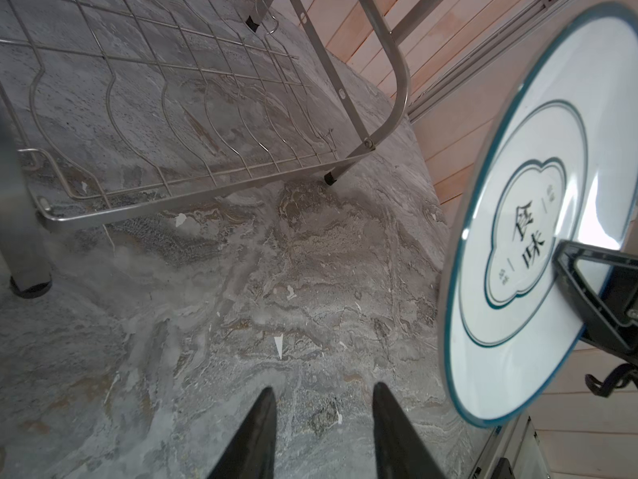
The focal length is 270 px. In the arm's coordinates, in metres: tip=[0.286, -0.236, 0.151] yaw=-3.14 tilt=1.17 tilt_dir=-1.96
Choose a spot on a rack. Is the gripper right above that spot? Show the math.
Rack: at (237, 132)
Going straight down, the gripper lands at: (192, 407)
Offset right in the image ≈ -0.017 m (measured parallel to the ground, though from here the point appears right of the landing spot)
Offset up in the image ≈ 0.241 m
Image right, in the arm's axes = (cos(yaw), sin(yaw)) = (cos(-3.14), sin(-3.14)) = (-1.000, -0.002)
Image up, in the arm's axes = (-sin(yaw), cos(yaw)) = (0.002, -1.000)
Move = offset right × image right + offset up × image up = -0.017 × (-1.000, -0.002) + 0.241 × (0.002, -1.000) = (0.017, -0.241) m
Goal = tip + move = (0.286, -0.236) + (0.017, -0.241) = (0.303, -0.477) m
Length of the move = √(0.017² + (-0.241)²) = 0.242 m
Lined up (within 0.02 m)? 0.242 ≥ 0.02, so no
